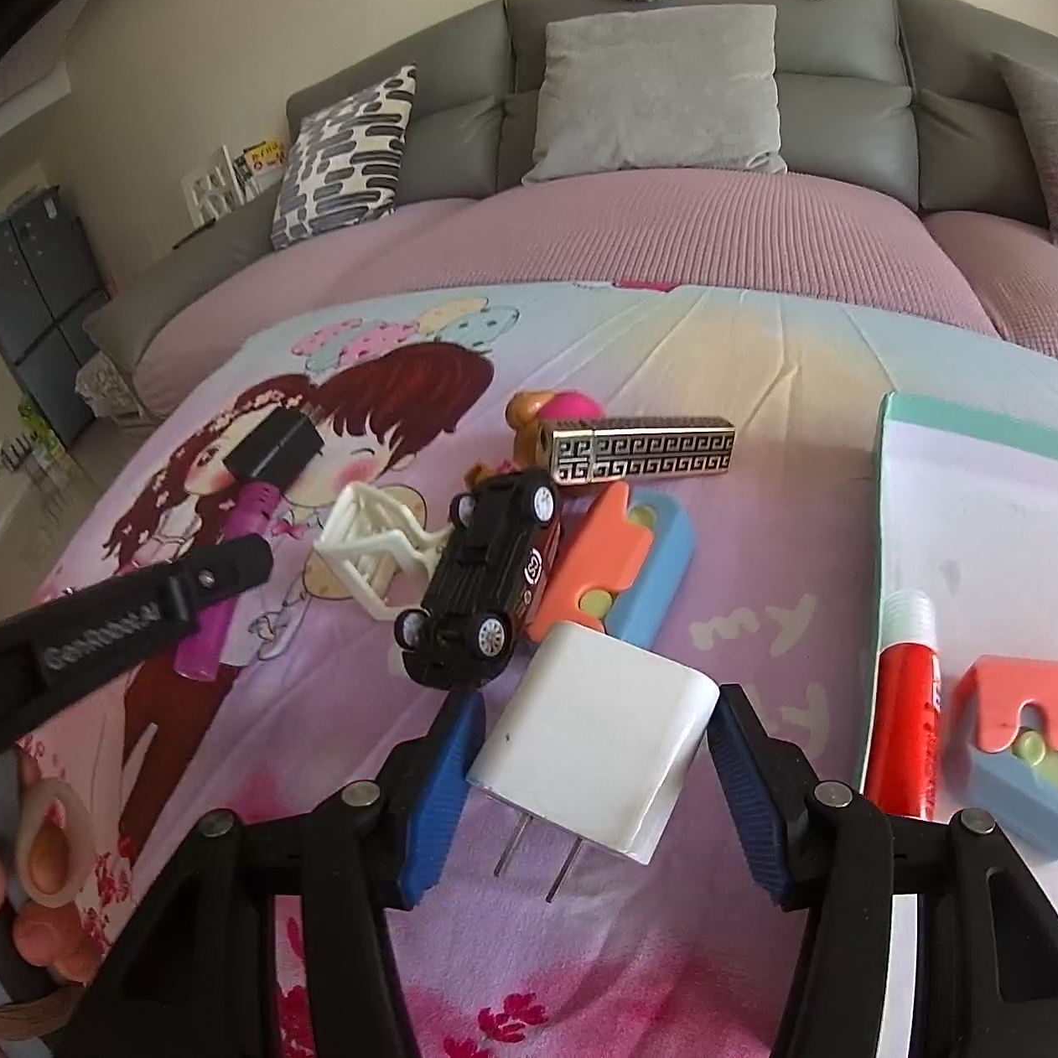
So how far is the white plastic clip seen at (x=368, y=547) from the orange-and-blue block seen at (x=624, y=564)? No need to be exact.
8 centimetres

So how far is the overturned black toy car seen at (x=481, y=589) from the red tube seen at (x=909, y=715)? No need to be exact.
12 centimetres

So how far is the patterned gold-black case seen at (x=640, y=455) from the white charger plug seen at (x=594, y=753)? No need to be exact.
12 centimetres

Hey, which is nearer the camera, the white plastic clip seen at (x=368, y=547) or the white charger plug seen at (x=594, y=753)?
the white charger plug

